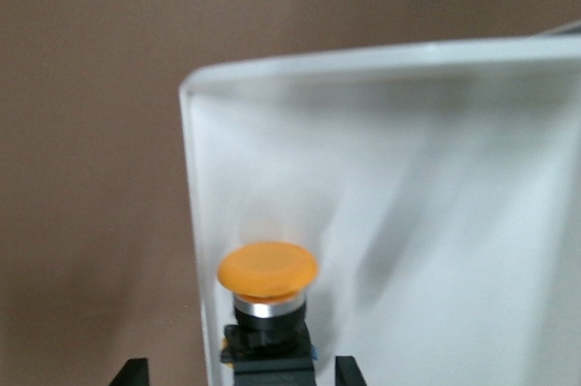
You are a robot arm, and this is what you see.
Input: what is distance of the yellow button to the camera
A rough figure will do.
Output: Depth: 6 inches.
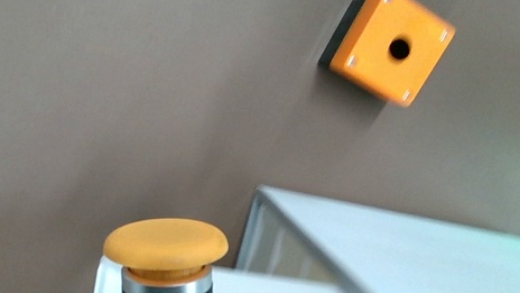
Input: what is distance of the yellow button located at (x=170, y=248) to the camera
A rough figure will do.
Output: Depth: 5 inches.
